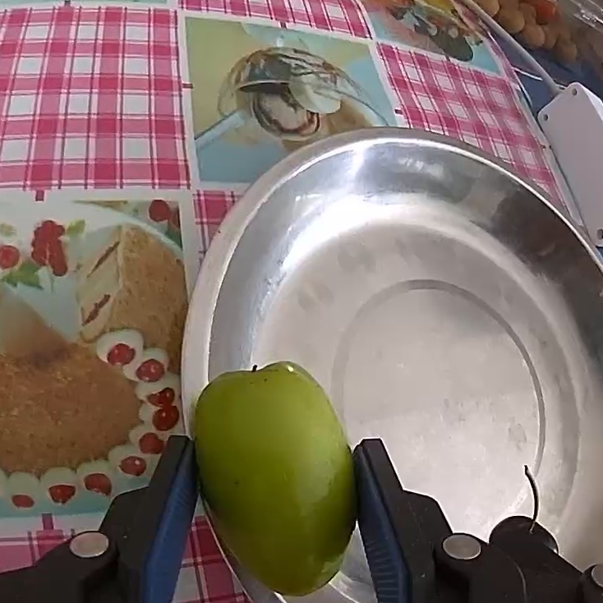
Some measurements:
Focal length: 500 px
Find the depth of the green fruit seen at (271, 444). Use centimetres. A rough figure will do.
About 10 cm

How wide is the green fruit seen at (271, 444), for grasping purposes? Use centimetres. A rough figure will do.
About 3 cm

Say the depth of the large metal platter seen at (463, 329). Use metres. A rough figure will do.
About 0.22 m

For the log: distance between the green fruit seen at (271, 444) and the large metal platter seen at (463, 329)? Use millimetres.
About 149 mm

